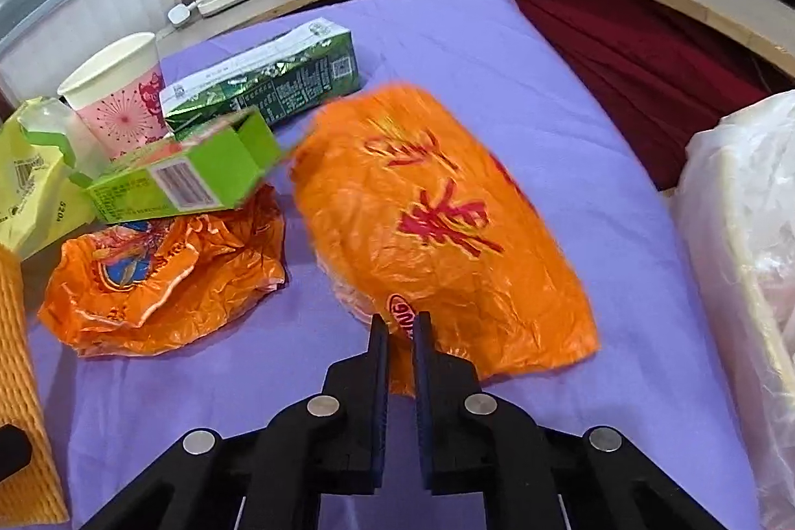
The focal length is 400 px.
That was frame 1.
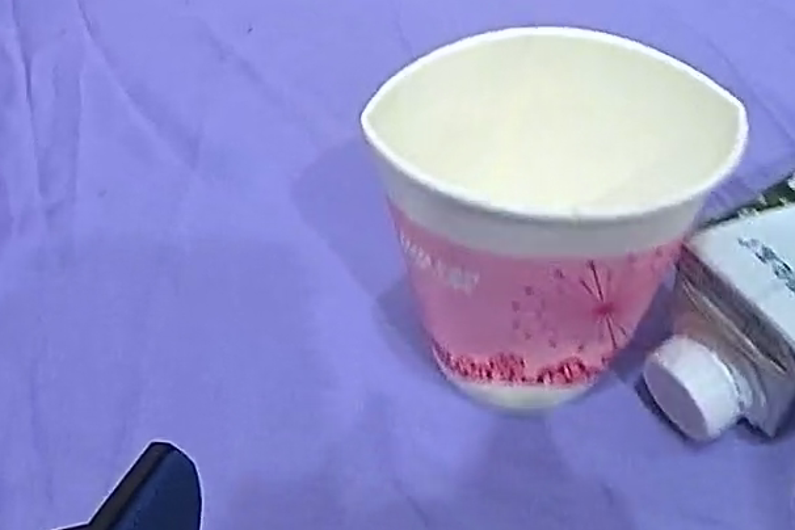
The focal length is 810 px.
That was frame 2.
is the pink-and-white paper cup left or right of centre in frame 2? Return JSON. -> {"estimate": "right"}
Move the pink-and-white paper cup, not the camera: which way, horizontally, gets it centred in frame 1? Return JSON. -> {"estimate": "right"}
